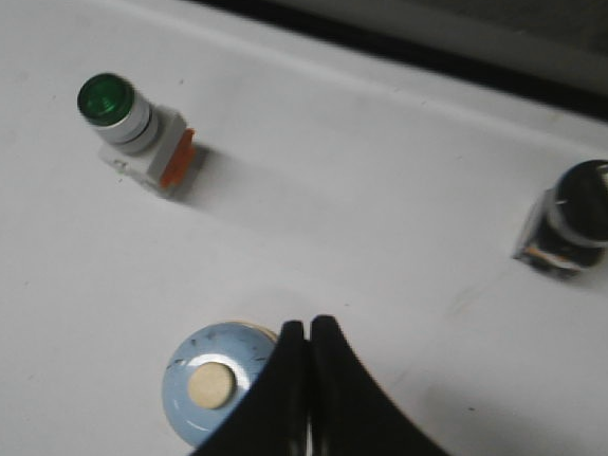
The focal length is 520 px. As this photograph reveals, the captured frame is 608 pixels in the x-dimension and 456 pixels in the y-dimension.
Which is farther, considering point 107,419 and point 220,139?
point 220,139

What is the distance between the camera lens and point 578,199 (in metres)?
0.216

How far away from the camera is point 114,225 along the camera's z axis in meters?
0.302

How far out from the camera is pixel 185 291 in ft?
0.943

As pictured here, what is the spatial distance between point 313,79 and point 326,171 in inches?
2.42

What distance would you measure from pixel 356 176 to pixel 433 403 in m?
0.127

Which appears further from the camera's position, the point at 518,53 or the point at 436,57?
the point at 436,57

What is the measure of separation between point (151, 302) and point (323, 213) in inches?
4.18

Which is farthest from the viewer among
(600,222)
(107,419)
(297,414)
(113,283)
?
(113,283)

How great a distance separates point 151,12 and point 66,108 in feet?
0.277

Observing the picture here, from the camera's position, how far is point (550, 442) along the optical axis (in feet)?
0.819

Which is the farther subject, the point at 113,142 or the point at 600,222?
the point at 113,142

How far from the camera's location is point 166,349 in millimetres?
279

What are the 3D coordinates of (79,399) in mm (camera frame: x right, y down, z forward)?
(-117, 89, 276)

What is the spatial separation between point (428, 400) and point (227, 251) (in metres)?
0.131

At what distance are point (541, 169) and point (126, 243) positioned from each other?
23.6 centimetres

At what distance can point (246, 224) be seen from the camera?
295 millimetres

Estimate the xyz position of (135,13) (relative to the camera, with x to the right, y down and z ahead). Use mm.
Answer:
(-111, -142, 344)

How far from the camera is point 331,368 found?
0.090m

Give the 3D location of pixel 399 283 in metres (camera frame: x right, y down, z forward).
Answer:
(0.051, 0.029, 0.278)

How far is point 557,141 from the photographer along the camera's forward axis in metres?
0.290

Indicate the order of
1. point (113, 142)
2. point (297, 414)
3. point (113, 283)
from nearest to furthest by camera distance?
point (297, 414) < point (113, 142) < point (113, 283)

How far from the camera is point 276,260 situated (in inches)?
11.33
